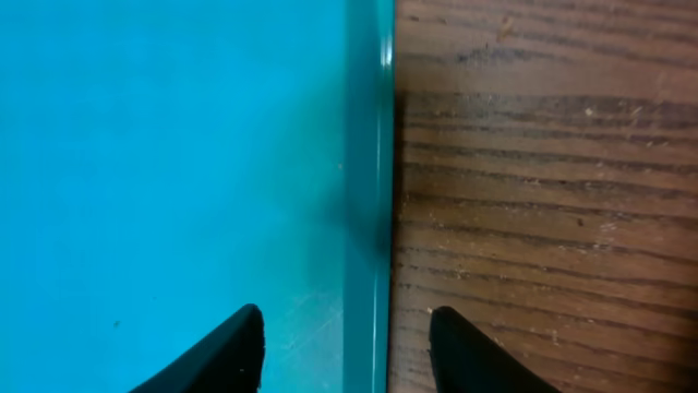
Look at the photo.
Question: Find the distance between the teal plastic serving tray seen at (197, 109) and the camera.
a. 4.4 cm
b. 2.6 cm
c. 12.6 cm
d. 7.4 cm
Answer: c.

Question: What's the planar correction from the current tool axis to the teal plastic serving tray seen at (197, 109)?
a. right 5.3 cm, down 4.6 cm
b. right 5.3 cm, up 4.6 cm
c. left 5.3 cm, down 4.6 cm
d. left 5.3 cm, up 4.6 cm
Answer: d.

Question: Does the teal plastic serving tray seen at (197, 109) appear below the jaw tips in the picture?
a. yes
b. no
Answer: b.

